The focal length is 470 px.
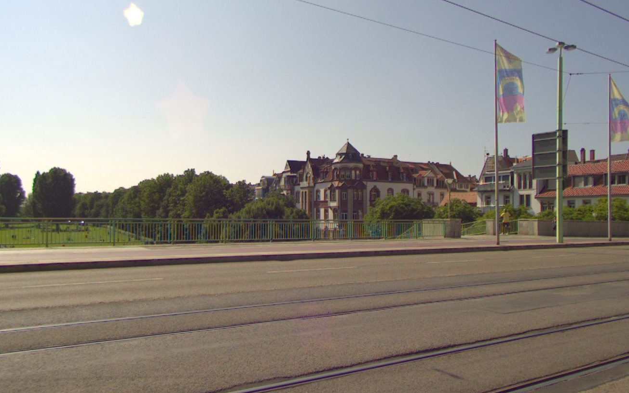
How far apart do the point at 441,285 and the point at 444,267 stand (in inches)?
162

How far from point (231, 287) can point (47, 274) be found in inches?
204

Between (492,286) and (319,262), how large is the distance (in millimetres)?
5903

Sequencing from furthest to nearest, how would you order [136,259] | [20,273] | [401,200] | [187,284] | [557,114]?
[401,200]
[557,114]
[136,259]
[20,273]
[187,284]

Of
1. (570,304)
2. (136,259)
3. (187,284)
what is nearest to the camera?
(570,304)

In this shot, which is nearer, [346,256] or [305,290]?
[305,290]

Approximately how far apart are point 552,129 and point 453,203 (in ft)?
128

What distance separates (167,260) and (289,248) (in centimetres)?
471

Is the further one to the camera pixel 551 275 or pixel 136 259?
pixel 136 259

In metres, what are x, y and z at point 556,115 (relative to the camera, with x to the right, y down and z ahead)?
(13.49, -4.35, 28.41)

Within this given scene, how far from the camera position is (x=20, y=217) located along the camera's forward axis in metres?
16.2

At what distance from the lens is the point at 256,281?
9.82 metres

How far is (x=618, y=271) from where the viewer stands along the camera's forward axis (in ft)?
41.4

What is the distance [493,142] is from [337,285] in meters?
18.7

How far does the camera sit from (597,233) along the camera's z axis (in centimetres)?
3656

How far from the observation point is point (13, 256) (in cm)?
1242

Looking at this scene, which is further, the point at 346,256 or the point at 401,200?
the point at 401,200

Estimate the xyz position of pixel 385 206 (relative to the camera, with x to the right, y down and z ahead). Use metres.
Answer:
(10.77, 1.45, 75.31)

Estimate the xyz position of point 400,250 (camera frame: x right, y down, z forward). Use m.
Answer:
(3.48, 2.16, 20.12)

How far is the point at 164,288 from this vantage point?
8.61 m

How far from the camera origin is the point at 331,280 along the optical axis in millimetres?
9400

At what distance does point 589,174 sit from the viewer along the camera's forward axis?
211 feet

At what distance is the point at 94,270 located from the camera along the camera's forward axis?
1139 centimetres
